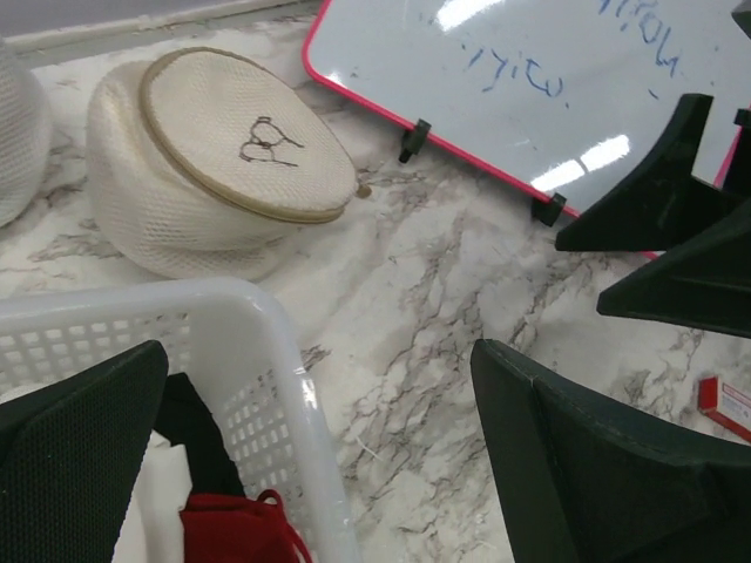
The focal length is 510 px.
[INFO] remaining gripper advance to the small dark bra drawing (centimeters): 21
[INFO] closest to end effector among the white cloth located at (167, 492) and the laundry bag located at (222, 169): white cloth
[INFO] required lateral move for the small dark bra drawing: left
[INFO] the red cloth located at (239, 530) L/R of the jaws: left
